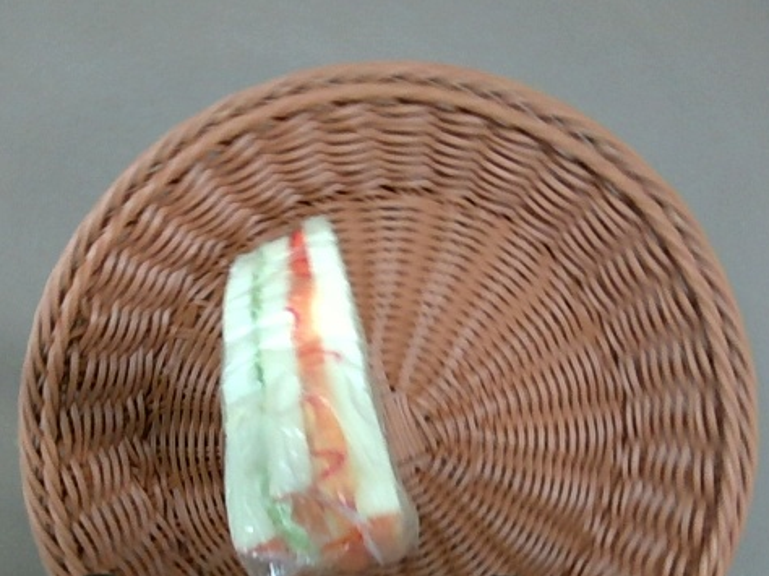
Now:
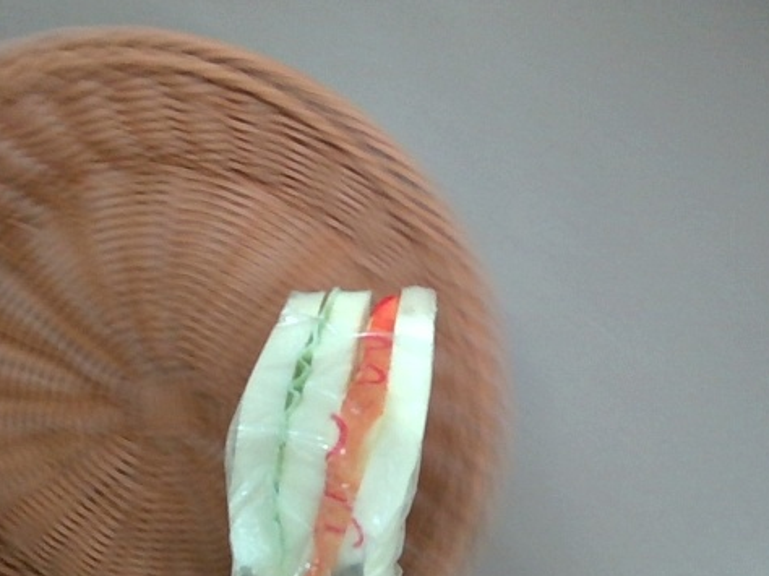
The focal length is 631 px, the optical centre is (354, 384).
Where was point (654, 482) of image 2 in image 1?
out of view
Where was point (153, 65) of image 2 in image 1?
[317, 106]
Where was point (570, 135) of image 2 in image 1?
[707, 55]
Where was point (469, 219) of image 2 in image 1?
hidden
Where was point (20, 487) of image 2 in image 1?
hidden
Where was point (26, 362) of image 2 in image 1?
hidden
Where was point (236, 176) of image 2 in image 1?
[399, 194]
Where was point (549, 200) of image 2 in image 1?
[704, 125]
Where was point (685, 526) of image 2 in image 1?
out of view
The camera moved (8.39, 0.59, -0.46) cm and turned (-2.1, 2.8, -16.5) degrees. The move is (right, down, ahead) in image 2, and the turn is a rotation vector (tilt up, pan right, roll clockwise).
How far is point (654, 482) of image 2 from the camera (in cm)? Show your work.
Match in image 1: out of view, so can't triangulate
Depth by eye: about 31.8 cm
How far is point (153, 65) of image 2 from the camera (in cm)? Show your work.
Match in image 1: (317, 106)
Lens distortion: small
Without the rotation = (317, 106) rotated by (2.1, -2.8, 16.5) degrees = (371, 74)
Shift in x = 371 - 153 = 218 px
Pixels from centre = 371 - 354 = 17 px
Depth = (focal length * move right - pixels from centre * move ahead) / shift = (631 * 8.39 - 17 * (-0.46)) / 218 = (5294.09 - (-7.82)) / 218 = 5301.91 / 218 = 24.3 cm
